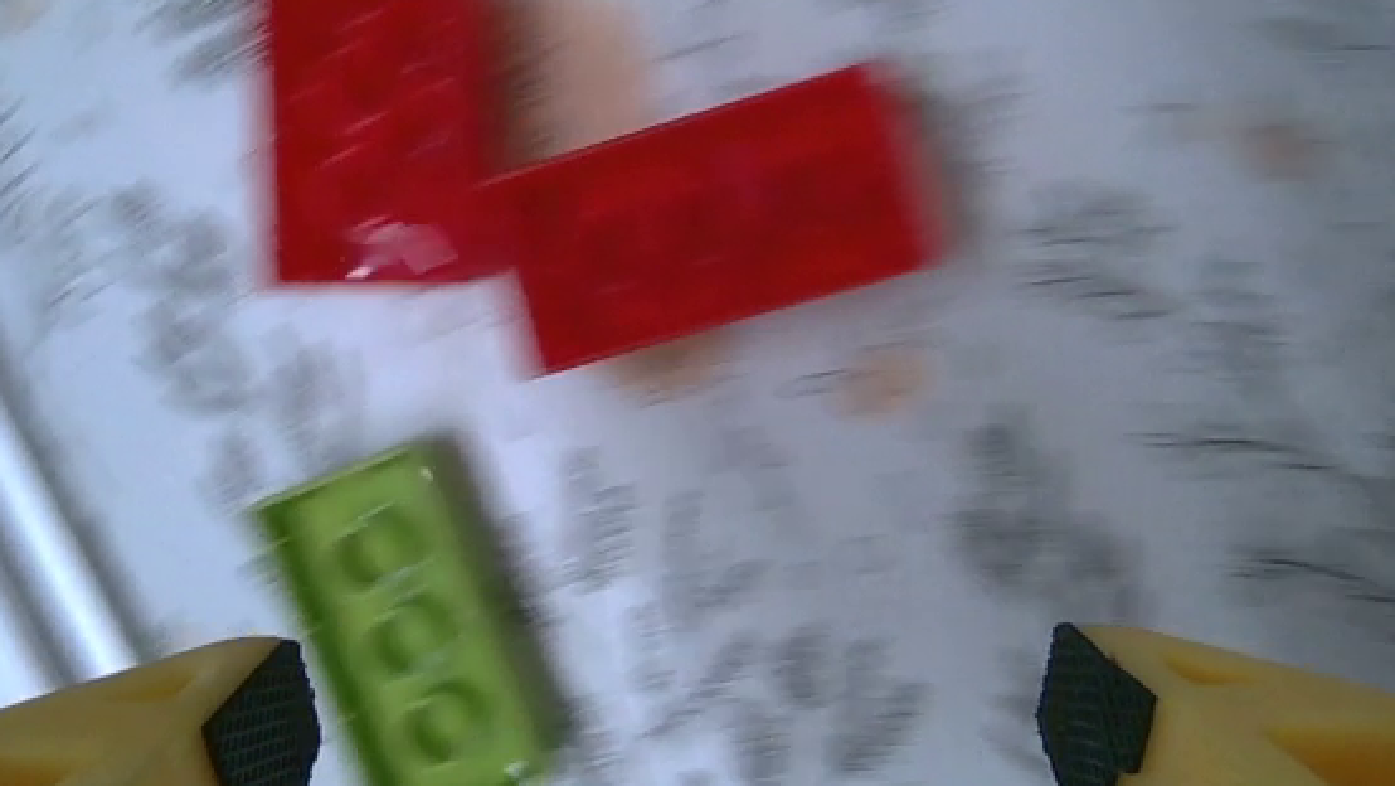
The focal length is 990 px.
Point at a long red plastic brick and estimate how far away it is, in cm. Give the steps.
Position in the image: (769, 202)
Opposite edges: (694, 117), (750, 316)
Size in pixels = √((750 − 694)² + (316 − 117)²) = 207 px
Physical size ≈ 3.1 cm
Distance from the camera = focal length × physical size ÷ size in pixels = 990 × 3.1 ÷ 207 = 14.8 cm
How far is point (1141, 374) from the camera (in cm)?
16.4
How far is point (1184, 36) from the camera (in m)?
0.161
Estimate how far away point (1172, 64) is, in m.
0.161
